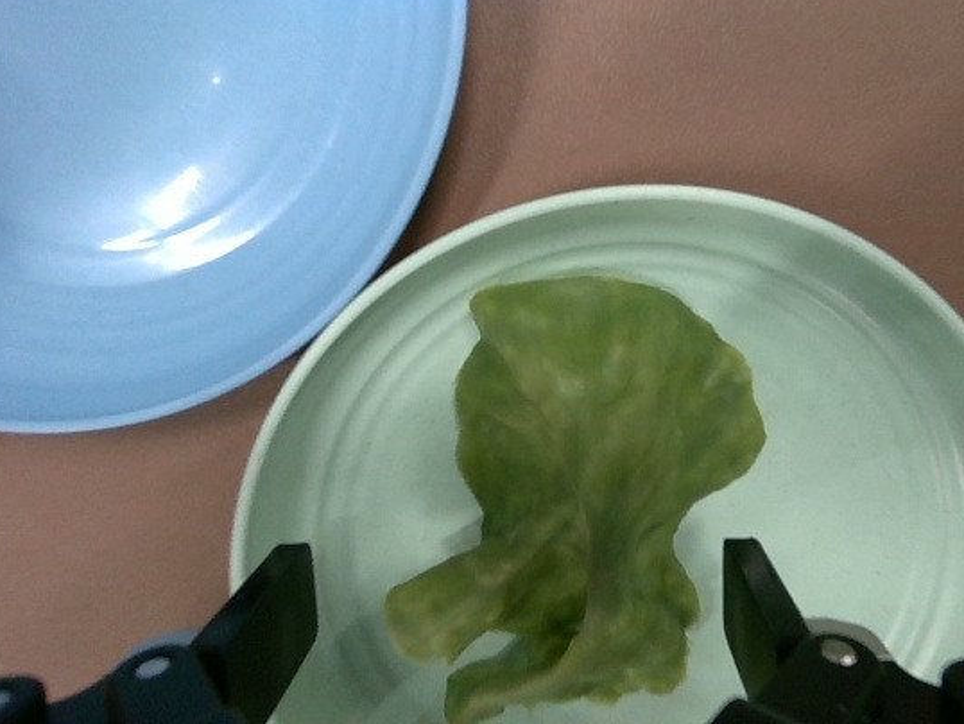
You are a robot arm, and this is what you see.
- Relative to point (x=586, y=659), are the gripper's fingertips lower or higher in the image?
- Higher
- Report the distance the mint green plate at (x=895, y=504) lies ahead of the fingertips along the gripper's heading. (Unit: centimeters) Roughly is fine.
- 2cm
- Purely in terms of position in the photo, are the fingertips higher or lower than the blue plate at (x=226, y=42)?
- Lower
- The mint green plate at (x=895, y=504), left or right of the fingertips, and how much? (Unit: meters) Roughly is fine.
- 0.10m right
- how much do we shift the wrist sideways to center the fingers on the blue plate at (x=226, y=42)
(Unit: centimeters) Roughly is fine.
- 7cm left
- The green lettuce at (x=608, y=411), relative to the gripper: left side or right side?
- Right
